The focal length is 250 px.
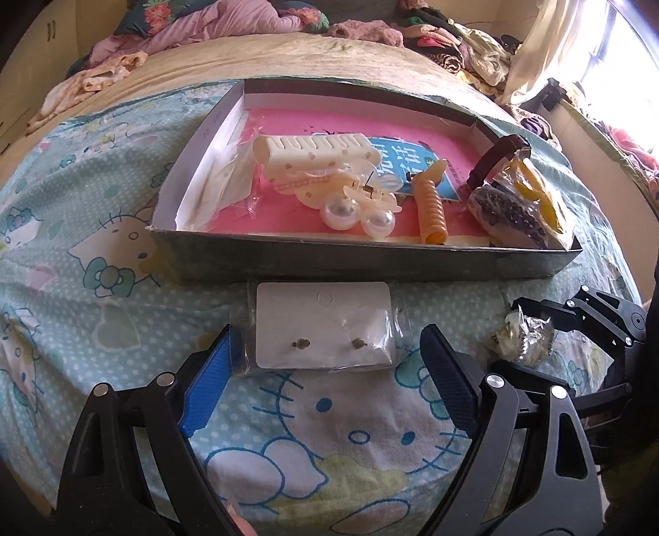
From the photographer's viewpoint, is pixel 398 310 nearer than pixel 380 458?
No

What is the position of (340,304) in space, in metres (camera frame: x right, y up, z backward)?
(0.005, -0.019, -0.115)

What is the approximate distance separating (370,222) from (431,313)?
6.1 centimetres

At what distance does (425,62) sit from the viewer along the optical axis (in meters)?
0.785

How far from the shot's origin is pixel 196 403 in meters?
0.065

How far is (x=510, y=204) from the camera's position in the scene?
15.0 centimetres

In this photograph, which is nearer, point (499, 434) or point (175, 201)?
point (499, 434)

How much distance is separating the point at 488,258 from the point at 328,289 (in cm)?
8.8

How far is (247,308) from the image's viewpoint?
0.376 feet

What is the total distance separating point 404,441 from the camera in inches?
3.72

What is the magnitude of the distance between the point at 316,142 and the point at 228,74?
1.231ft

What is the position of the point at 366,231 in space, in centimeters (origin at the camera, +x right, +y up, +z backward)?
(2.1, 1.8, -14.3)

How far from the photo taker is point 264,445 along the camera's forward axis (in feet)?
0.280

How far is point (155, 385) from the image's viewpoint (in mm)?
62

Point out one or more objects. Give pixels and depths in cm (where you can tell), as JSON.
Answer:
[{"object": "dark cardboard tray", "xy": [329, 262], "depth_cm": 10.8}, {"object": "white earring card", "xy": [323, 330], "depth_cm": 10.9}, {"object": "cream hair clip", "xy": [317, 154], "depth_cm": 12.6}, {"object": "orange spiral tie", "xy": [431, 205]}]

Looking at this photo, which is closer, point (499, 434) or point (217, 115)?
point (499, 434)

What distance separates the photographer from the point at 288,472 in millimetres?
77

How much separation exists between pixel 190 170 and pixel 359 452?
0.173 m
